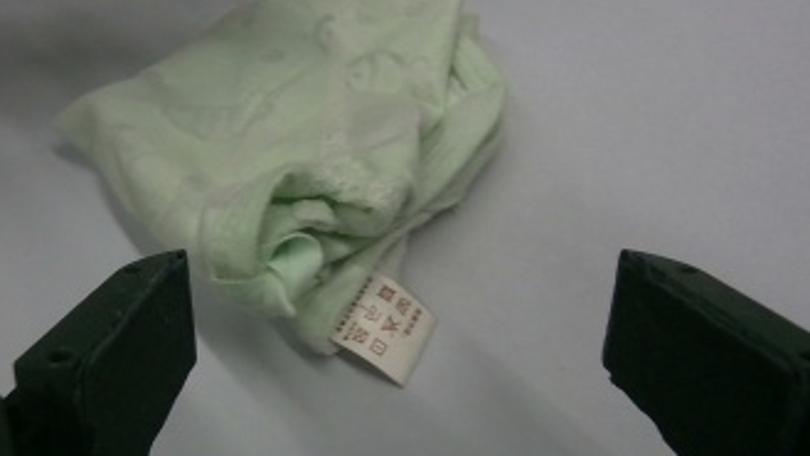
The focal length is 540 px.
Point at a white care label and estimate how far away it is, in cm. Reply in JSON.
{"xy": [385, 329], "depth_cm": 12.7}
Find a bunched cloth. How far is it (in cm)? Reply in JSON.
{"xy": [299, 131], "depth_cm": 14.8}
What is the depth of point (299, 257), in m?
0.11
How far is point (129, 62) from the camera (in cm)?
19.8
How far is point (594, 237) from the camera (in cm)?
15.1
